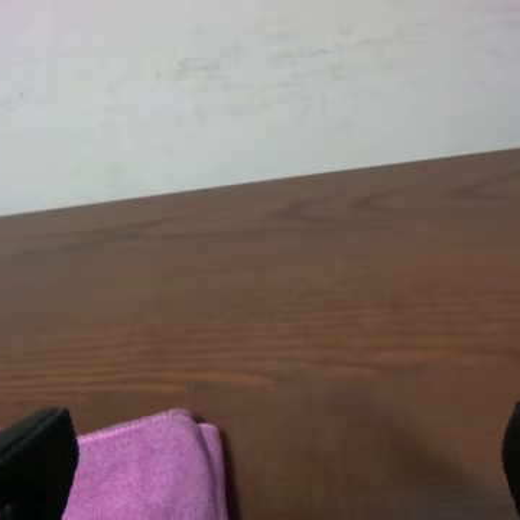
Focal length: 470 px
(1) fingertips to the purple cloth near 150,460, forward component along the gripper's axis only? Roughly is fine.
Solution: roughly 4 inches
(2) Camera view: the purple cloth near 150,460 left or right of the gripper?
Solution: left
